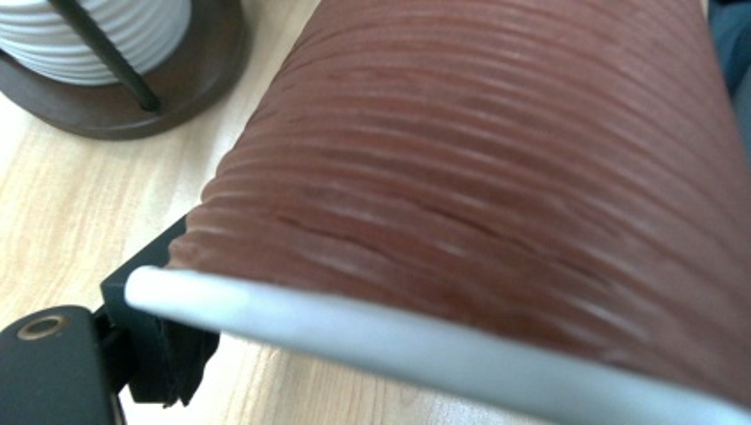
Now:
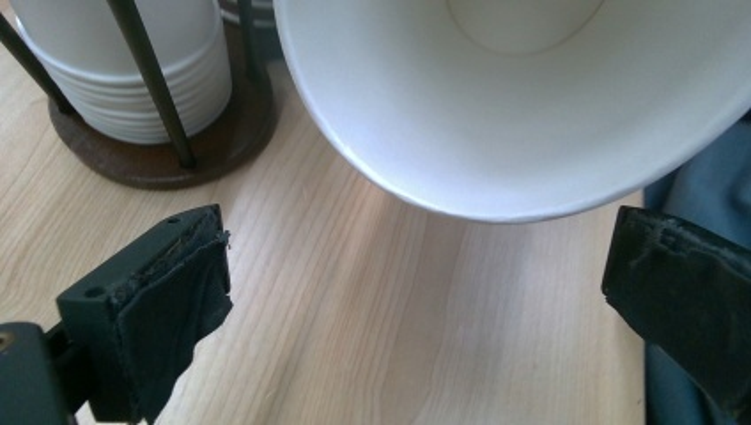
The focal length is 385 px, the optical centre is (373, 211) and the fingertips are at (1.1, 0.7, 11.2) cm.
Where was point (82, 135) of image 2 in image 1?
[22, 82]
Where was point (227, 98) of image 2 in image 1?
[186, 14]
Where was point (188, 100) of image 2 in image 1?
[126, 25]
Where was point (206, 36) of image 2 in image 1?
out of view
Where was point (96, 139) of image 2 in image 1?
[39, 84]
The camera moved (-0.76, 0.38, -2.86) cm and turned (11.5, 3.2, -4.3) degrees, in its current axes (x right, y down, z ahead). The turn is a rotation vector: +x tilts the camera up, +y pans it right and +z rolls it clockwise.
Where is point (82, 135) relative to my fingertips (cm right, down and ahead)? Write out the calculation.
Same point in image 1: (22, 82)
Lens distortion: small
Corrected for the turn = (22, 82) rotated by (-11.5, -3.2, 4.3) degrees = (9, 133)
Parallax in x = 9 - 82 = -73 px
Pixels from centre = 9 - 373 = -364 px
Depth = (focal length · move right - pixels from centre · move ahead) / parallax = (385 · (-0.76) - (-364) · (-2.86)) / (-73) = (-292.6 - 1041.04) / (-73) = -1333.64 / (-73) = 18.3 cm
Right of the camera = (x - centre x) · depth / focal length = (82 - 373) · 18.3 / 385 = -13.8 cm
Down from the camera = (y - centre y) · depth / focal length = (135 - 211) · 18.3 / 385 = -3.6 cm
From the fingertips = (right, down, depth) - fingertips = (-13.8, -3.6, 18.3) - (1.1, 0.7, 11.2) = (-14.9, -4.3, 7.1) cm
Between the fingers? no
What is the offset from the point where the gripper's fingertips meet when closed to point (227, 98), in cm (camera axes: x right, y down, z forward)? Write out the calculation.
Same point in image 1: (186, 14)
Lens distortion: small
Corrected for the turn = (186, 14) rotated by (-11.5, -3.2, 4.3) degrees = (187, 87)
Parallax in x = 187 - 227 = -40 px
Pixels from centre = 187 - 373 = -186 px
Depth = (focal length · move right - pixels from centre · move ahead) / parallax = (385 · (-0.76) - (-186) · (-2.86)) / (-40) = (-292.6 - 531.96) / (-40) = -824.56 / (-40) = 20.6 cm
Right of the camera = (x - centre x) · depth / focal length = (227 - 373) · 20.6 / 385 = -7.8 cm
Down from the camera = (y - centre y) · depth / focal length = (98 - 211) · 20.6 / 385 = -6.0 cm
From the fingertips = (right, down, depth) - fingertips = (-7.8, -6.0, 20.6) - (1.1, 0.7, 11.2) = (-8.9, -6.7, 9.4) cm
Between the fingers? no
